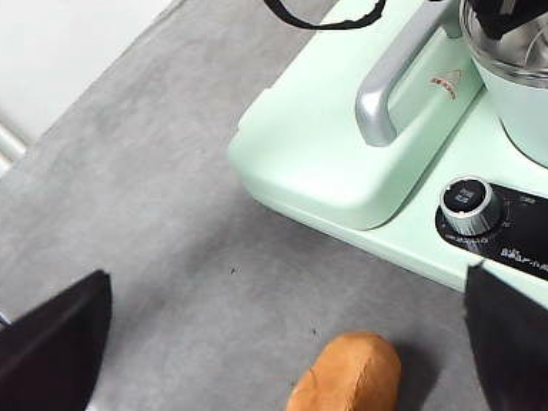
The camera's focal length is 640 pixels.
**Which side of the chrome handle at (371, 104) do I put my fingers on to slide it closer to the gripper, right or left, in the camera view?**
right

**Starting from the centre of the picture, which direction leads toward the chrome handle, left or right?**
right

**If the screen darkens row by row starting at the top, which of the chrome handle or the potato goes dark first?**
the chrome handle

